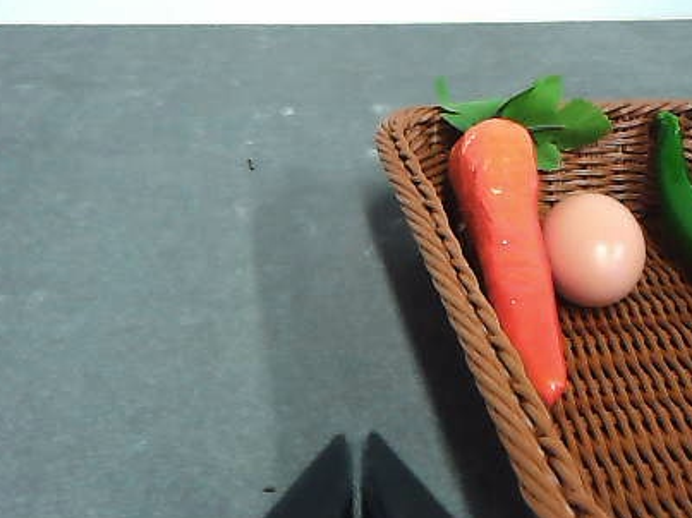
<question>A puck slides from the pale egg at 593,247 horizontally toward the right border of the image. Will it go over the image's central vertical line?</question>
<answer>No.</answer>
<question>Viewed in portrait after a clockwise quarter-turn, does the carrot at 510,251 lie toward the bottom or top?</question>
<answer>Bottom.</answer>
<question>Turning the camera which way, left or right, would succeed in moving the pale egg at 593,247 toward the centre of the frame?</question>
<answer>Right.</answer>
